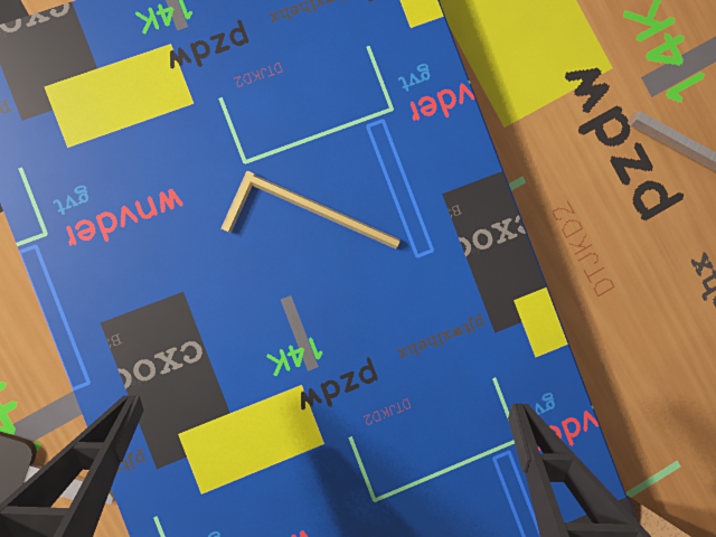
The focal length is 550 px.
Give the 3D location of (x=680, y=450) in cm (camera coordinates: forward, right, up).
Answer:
(20.2, 11.6, -6.5)

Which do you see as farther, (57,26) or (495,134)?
(495,134)

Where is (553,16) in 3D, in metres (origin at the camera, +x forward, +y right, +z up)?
(0.200, 0.070, 0.090)

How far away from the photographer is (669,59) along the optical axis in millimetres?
205

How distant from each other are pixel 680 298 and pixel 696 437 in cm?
5.1

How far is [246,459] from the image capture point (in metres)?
0.170

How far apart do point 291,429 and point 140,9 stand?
0.455ft

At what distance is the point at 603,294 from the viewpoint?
0.200 metres

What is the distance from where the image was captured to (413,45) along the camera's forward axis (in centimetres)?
17.9

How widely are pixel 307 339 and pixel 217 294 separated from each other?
0.102ft

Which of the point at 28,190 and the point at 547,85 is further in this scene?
the point at 547,85

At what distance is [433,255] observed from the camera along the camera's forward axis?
17.8cm

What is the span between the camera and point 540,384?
18.1 cm

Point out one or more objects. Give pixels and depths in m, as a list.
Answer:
- book (292, 304): 0.173 m
- hex key (303, 204): 0.171 m

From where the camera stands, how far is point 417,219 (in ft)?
0.583

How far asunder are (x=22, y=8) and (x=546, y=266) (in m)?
0.199

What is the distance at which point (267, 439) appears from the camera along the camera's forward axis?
0.561 ft
